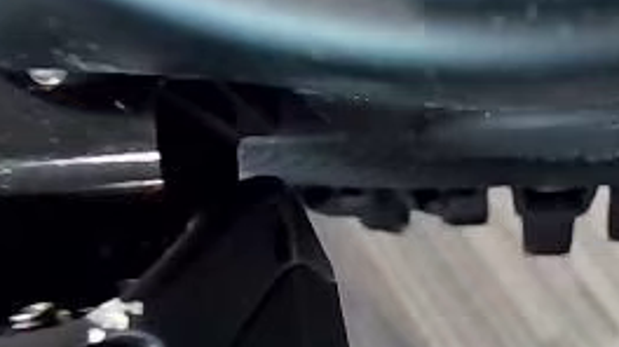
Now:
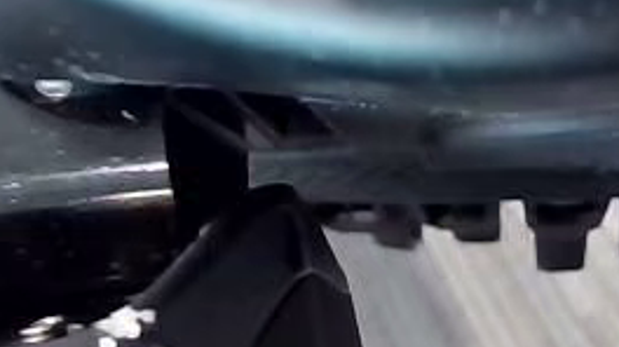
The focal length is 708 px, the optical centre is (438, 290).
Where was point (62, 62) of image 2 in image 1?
on the gripper
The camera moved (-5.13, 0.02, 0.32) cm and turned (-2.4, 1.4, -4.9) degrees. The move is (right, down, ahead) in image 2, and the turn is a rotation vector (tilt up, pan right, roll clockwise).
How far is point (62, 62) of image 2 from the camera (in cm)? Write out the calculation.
Match in image 1: it moves with the camera, so can't triangulate
Depth by eye ≈ 5.1 cm
